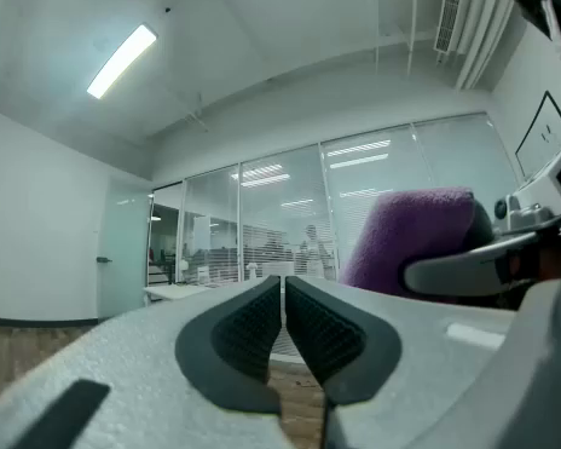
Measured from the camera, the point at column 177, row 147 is 2.73 meters away.
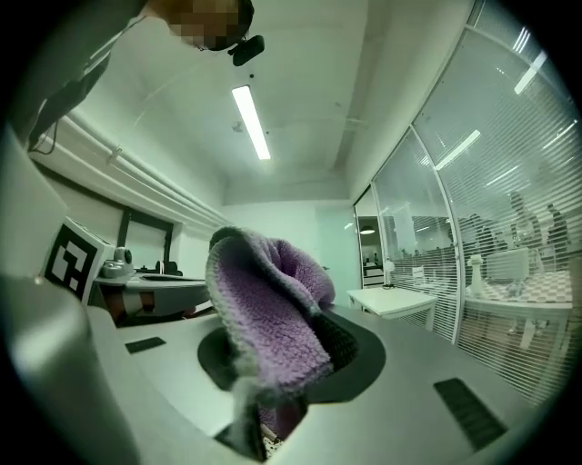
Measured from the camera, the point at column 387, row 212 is 1.56 meters away.
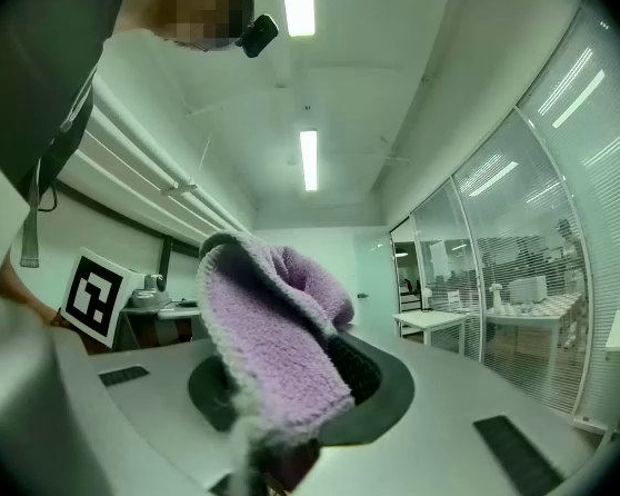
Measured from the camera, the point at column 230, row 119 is 1.72 meters away.
